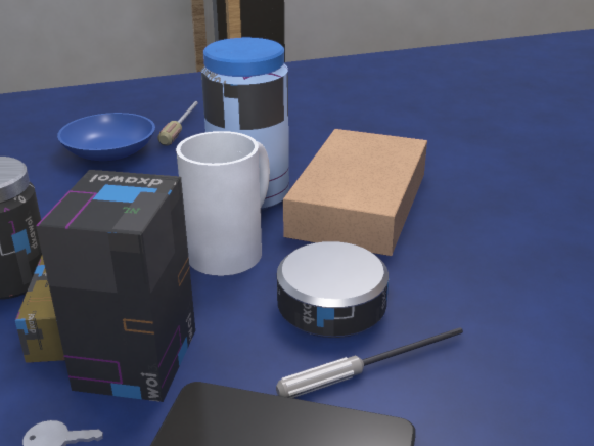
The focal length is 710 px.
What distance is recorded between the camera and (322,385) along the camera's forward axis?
0.472 metres

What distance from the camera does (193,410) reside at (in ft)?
1.473

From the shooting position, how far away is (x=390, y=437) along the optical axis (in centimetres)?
43.0

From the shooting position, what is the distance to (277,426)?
438mm

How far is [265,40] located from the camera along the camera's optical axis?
0.659 metres

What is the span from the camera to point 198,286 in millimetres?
578

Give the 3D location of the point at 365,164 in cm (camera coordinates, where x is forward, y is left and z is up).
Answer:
(68.2, -6.6, 5.7)

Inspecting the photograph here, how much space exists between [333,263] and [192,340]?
120 mm

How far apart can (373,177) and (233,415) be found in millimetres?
289

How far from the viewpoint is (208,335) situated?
526 millimetres

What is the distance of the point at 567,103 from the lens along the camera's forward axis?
92.9 cm

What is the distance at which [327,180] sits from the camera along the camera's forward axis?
2.140 feet

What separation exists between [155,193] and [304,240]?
8.69 inches

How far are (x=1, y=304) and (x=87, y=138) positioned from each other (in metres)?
0.306

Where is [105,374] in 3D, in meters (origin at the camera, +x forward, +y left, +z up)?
(0.462, 0.124, -0.099)

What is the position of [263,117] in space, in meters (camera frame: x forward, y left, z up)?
(0.633, 0.030, 0.095)
